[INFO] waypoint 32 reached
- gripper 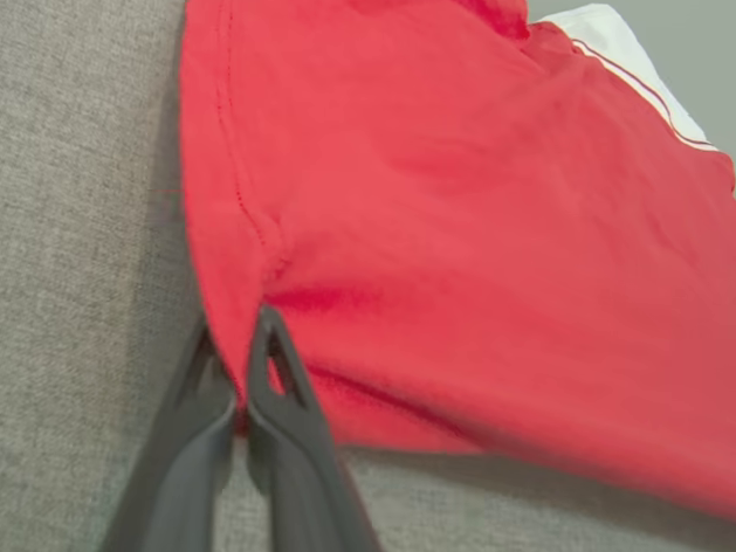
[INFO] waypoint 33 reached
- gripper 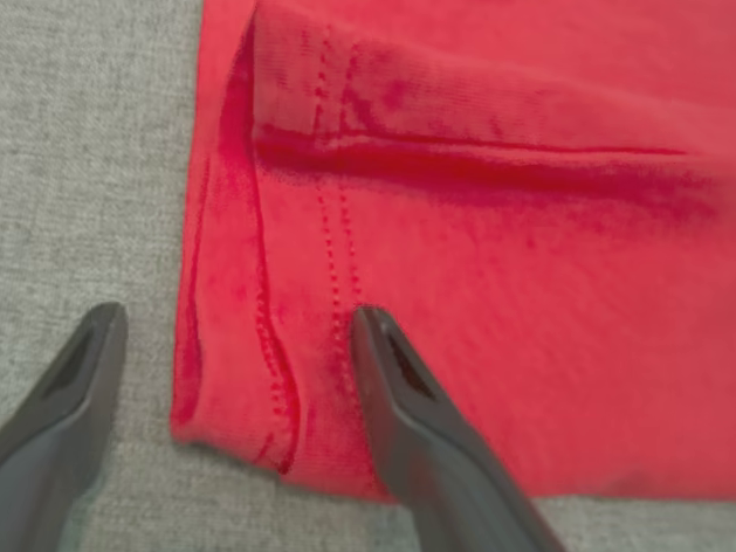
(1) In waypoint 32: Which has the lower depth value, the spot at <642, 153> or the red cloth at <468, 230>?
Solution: Between the spot at <642, 153> and the red cloth at <468, 230>, the one more in the foreground is the red cloth at <468, 230>.
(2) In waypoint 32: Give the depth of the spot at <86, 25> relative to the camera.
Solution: From the lens, the spot at <86, 25> is about 15.8 cm away.
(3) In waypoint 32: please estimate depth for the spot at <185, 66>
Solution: From where the picture was taken, the spot at <185, 66> is about 16.8 cm away.
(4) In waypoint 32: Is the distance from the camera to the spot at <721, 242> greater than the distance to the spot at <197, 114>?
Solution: yes
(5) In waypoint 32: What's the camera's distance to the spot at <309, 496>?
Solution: From where the picture was taken, the spot at <309, 496> is about 6.8 cm away.
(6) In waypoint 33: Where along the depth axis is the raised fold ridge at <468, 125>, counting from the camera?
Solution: The camera sees the raised fold ridge at <468, 125> at a depth of 11.2 cm.
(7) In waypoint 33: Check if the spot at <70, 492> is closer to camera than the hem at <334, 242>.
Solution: yes
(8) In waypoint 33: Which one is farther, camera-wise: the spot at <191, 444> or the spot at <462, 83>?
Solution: Seen from the camera, of the spot at <191, 444> and the spot at <462, 83> the further one is the spot at <462, 83>.
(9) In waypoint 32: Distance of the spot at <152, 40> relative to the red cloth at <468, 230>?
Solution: The distance of the red cloth at <468, 230> from the spot at <152, 40> is about 12.5 cm.
